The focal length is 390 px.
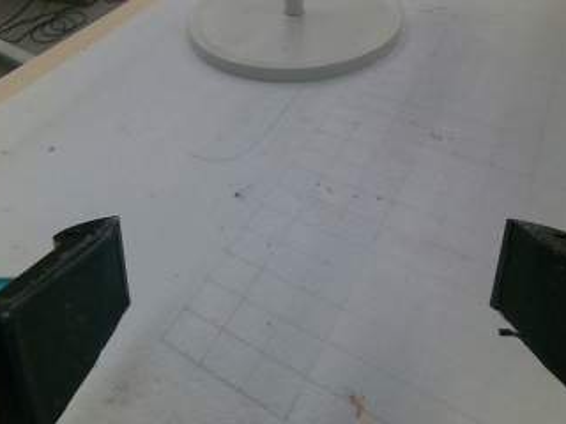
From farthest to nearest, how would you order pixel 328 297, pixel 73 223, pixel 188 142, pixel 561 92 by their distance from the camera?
pixel 561 92 > pixel 188 142 > pixel 73 223 > pixel 328 297

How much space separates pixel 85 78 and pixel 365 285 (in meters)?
0.31

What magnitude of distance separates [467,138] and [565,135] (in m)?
0.07

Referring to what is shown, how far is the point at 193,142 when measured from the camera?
0.924 feet

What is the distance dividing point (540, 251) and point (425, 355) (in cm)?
11.1

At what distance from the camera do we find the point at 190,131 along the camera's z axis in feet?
0.95

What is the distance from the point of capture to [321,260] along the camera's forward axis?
21.5cm

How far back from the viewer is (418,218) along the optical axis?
0.23 metres

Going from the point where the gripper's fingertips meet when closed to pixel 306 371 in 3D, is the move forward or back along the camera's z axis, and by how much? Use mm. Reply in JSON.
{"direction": "forward", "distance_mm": 63}

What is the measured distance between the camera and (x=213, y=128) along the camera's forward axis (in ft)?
0.95

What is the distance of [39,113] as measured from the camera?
1.021 ft

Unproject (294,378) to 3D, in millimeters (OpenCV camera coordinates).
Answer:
(5, 76, 175)

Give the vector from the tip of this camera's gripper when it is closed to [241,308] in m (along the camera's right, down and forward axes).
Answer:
(-0.028, 0.042, 0.084)

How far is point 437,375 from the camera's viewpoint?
17.4 cm

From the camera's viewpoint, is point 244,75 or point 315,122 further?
point 244,75

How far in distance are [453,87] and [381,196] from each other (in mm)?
138

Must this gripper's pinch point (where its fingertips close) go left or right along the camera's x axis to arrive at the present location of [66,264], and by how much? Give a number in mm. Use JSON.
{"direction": "left", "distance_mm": 45}

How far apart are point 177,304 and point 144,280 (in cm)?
2.6

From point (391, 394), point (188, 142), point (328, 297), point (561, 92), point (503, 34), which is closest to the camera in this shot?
point (391, 394)

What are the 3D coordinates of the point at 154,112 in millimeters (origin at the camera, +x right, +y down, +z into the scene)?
(-104, -81, 306)

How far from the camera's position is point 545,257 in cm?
8.5

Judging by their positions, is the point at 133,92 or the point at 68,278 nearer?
the point at 68,278

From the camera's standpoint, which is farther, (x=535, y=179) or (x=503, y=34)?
(x=503, y=34)

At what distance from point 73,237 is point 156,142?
21.8cm

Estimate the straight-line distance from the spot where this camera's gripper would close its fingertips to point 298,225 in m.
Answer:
0.12

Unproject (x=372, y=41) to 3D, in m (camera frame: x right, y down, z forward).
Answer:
(0.079, -0.151, 0.341)

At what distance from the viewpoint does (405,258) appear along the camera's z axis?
213 mm
